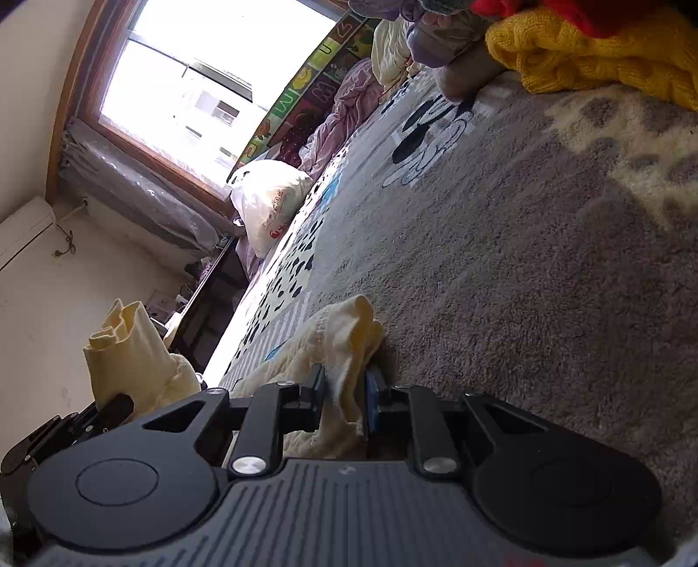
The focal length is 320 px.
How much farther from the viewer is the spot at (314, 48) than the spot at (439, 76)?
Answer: 1091 mm.
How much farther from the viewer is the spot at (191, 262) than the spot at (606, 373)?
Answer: 2148 mm.
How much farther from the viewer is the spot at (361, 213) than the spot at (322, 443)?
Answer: 260 mm.
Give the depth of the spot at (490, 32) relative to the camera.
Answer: 147 mm.
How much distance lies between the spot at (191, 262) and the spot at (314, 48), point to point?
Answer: 1678 mm.
